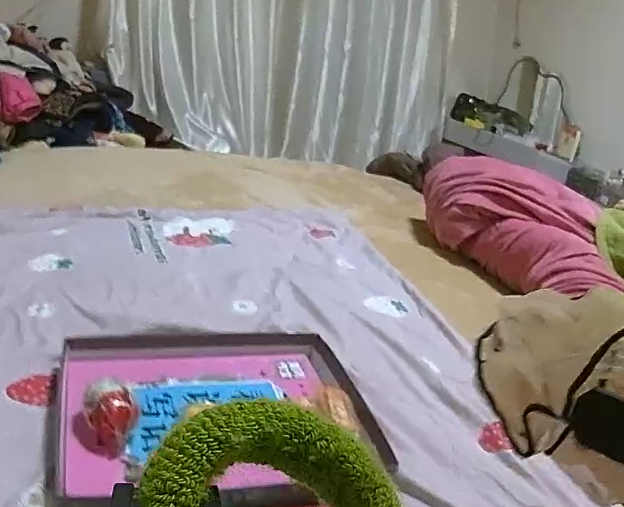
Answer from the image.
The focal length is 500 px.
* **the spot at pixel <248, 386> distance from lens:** 531 mm
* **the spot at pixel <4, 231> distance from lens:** 777 mm
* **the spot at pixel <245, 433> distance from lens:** 107 mm
